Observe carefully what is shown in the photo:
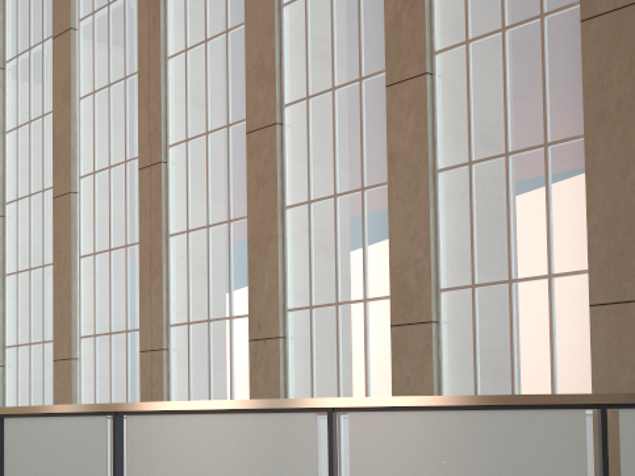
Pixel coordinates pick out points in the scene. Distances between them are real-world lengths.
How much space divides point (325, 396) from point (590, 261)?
5.15 metres

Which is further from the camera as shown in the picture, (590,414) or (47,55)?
(47,55)

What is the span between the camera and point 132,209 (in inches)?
890

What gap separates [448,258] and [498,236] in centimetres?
89

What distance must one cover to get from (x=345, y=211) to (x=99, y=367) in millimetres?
7537

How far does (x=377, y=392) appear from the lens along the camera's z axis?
17187 mm

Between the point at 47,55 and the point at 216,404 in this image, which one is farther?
the point at 47,55

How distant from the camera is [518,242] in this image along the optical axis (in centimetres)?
1558

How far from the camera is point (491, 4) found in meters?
16.4

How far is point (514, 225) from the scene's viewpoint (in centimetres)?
1565

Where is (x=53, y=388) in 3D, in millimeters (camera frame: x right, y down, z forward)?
(-5588, 3170, 24112)

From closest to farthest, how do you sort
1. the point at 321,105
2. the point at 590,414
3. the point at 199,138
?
the point at 590,414 < the point at 321,105 < the point at 199,138

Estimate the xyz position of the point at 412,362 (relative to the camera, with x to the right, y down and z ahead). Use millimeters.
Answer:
(1325, 1754, 16543)

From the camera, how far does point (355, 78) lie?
716 inches

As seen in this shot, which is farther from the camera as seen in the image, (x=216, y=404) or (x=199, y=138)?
(x=199, y=138)

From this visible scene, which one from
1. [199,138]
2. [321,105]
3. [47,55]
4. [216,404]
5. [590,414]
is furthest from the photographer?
[47,55]

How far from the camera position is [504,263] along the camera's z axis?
15.7m

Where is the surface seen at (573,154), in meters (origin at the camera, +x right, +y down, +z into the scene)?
(3.15, -1.01, 15.09)

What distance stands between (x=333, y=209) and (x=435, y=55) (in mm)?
2840

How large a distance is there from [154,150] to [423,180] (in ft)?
22.8

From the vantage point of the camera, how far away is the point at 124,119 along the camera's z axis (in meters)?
23.1

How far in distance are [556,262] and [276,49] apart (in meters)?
6.66

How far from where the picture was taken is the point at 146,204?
22.0m
